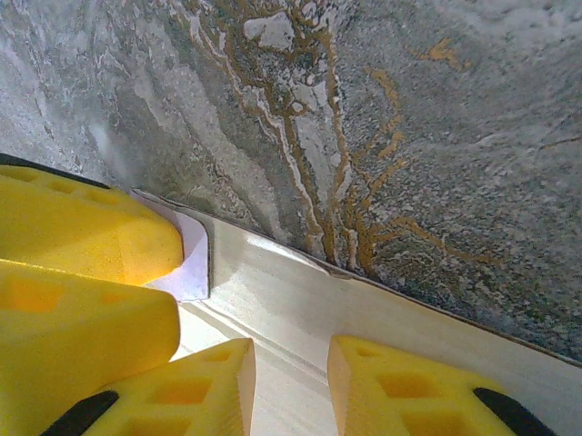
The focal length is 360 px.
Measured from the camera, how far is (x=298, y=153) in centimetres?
9.0

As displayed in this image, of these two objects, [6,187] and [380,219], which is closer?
[380,219]

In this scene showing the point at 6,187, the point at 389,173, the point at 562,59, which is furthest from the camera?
the point at 6,187

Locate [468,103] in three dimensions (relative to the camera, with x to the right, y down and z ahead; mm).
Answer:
(32, -21, 64)

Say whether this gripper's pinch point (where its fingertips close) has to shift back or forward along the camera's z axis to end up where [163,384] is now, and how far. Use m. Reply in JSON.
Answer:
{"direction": "back", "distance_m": 0.024}

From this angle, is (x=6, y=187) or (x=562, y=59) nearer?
(x=562, y=59)

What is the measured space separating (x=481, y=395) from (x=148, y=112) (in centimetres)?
12.6

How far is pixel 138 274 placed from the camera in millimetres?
119

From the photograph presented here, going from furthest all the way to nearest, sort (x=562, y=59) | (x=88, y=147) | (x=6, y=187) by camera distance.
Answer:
(x=88, y=147) → (x=6, y=187) → (x=562, y=59)

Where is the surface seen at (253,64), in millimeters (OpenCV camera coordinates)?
(-10, -40, 93)

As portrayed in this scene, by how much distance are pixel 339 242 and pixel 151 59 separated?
0.293ft

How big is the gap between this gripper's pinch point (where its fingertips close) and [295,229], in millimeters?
33

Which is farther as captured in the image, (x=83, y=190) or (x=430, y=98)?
(x=83, y=190)

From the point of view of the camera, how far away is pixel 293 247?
0.321 feet

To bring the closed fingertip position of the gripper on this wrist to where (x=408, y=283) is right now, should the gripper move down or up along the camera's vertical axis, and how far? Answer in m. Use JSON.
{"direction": "up", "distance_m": 0.021}

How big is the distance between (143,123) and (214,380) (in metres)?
0.098

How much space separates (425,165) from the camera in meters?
0.071

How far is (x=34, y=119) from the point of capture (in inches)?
7.67

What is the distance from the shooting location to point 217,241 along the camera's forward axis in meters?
0.118

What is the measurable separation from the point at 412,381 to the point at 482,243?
0.102 feet

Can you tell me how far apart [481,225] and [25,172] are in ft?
0.439

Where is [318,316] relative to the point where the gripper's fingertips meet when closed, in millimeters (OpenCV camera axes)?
(6, -8, 4)

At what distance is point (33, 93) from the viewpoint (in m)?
0.188

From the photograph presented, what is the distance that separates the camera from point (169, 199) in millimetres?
130

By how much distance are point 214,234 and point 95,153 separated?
0.270 feet

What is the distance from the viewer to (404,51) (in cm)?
6.9

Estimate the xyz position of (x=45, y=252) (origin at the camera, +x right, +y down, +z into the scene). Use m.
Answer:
(-0.076, 0.010, 0.108)
